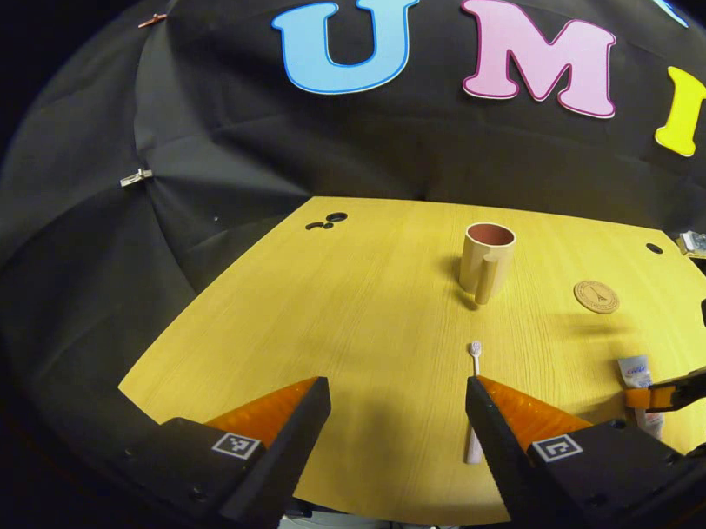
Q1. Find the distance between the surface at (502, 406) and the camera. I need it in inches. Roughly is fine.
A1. 4 inches

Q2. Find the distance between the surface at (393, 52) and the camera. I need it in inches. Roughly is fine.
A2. 15 inches

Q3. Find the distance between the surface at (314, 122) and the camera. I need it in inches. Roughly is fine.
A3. 22 inches

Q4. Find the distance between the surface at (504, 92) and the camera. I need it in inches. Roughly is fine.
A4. 15 inches

